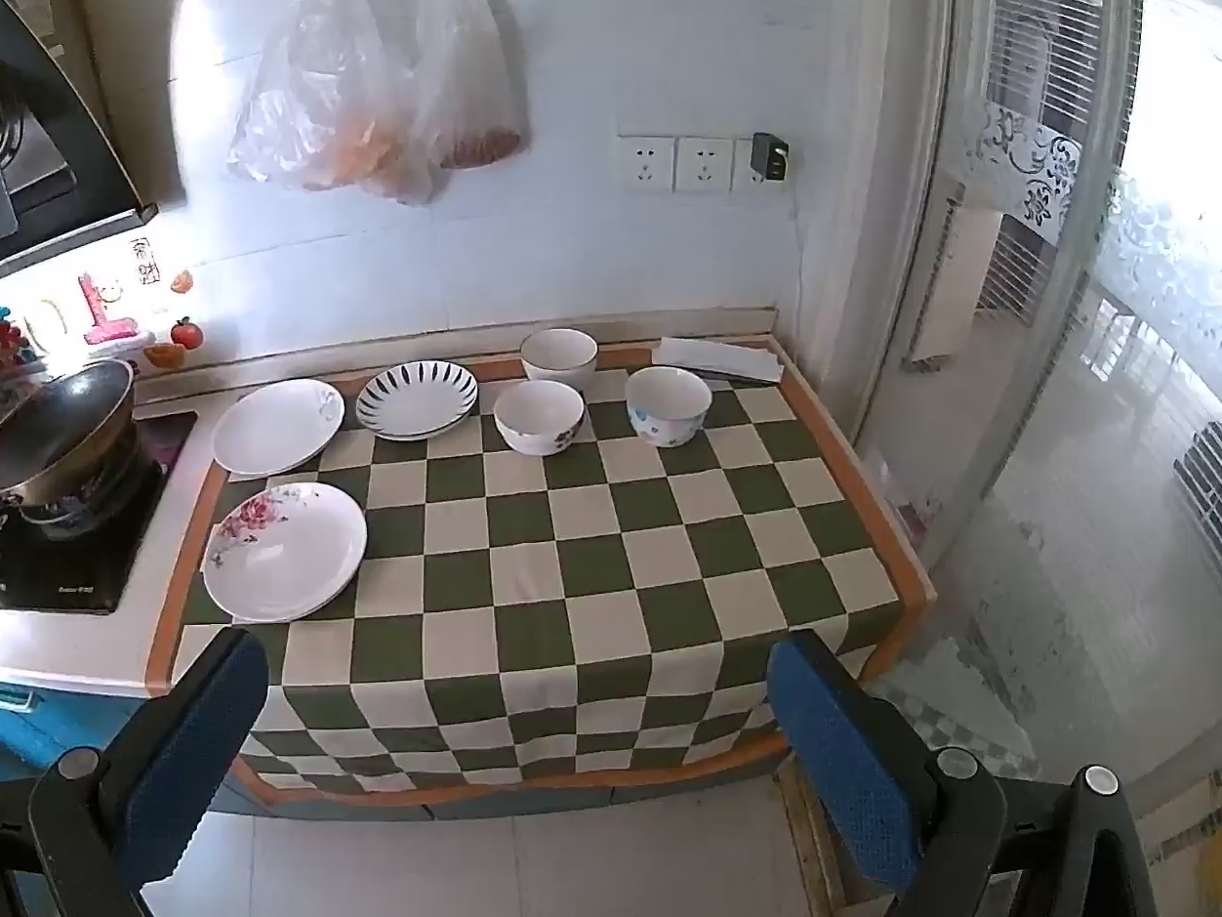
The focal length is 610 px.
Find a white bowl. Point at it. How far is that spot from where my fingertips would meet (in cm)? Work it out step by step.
Where the fingertips would meet: pixel (535, 629), depth ≈ 12.9 cm
White bowl: pixel (540, 416), depth ≈ 80.5 cm
Forward = object depth - fingertip depth = 80.5 - 12.9 = 67.6 cm
Right of the fingertips ≈ 1.2 cm
Down from the fingertips ≈ -9.6 cm
Total distance = sqrt(forward^2 + right^2 + down^2) = sqrt(67.6^2 + 1.2^2 + (-9.6)^2) = 68.3 cm
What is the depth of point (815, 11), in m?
0.59
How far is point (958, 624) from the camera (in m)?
0.70
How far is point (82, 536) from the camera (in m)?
0.69
